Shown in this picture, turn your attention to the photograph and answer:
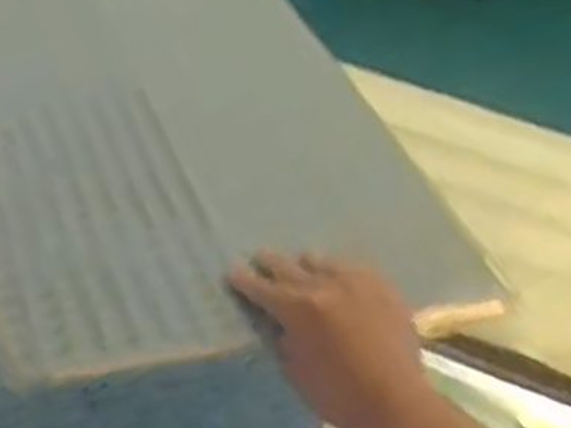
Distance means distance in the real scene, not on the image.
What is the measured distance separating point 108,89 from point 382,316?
0.358 meters

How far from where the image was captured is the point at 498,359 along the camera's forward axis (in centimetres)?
71.9

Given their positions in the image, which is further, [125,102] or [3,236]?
[125,102]

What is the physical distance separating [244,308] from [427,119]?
0.362 meters

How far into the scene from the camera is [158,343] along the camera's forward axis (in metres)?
0.653

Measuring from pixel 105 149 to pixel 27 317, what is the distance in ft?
0.696

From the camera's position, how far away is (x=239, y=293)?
28.17 inches

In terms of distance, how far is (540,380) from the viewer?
2.347 feet

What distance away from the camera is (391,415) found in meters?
0.629

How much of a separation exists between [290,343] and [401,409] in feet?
0.282

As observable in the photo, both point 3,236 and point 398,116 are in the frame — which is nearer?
point 3,236

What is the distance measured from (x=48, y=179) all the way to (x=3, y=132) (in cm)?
7.7

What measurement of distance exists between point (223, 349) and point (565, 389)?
0.768 feet

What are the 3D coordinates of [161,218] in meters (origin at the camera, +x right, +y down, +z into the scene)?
(-0.090, 0.003, 0.774)

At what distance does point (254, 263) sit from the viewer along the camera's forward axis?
29.06 inches

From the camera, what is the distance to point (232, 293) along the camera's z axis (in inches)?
28.02

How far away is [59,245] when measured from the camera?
74.2 centimetres

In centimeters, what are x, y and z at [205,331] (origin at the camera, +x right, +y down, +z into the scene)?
(-5.0, 7.3, 66.7)

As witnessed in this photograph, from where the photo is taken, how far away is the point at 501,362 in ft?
2.360

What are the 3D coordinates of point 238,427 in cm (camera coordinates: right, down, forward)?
(-3.9, 17.7, 88.7)
